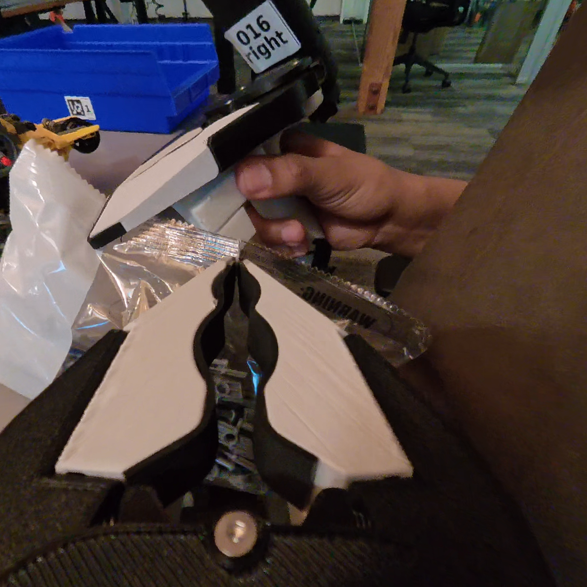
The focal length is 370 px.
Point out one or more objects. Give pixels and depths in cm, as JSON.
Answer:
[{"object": "plastic bag", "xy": [360, 312], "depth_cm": 14.5}, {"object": "blue bin", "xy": [97, 74], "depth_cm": 45.7}]

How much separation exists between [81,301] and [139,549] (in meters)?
0.119

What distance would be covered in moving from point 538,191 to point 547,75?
0.218 feet

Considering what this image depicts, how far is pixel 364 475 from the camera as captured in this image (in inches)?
2.58

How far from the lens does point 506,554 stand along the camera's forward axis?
58 mm

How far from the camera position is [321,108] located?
0.241 meters

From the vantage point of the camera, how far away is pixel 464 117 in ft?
9.263

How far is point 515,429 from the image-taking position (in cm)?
14.6

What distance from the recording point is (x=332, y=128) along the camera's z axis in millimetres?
2520

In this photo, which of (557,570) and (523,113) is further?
(523,113)

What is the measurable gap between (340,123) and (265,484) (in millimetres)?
2775

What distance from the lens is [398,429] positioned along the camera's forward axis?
7.5 centimetres

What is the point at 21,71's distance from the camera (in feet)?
1.517

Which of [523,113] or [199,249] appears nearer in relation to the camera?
[199,249]

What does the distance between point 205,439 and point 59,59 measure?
22.96 inches

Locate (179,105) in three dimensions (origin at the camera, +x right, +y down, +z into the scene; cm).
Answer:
(-16.3, -25.9, 49.7)

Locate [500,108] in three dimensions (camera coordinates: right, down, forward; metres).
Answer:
(1.461, -1.353, 2.989)
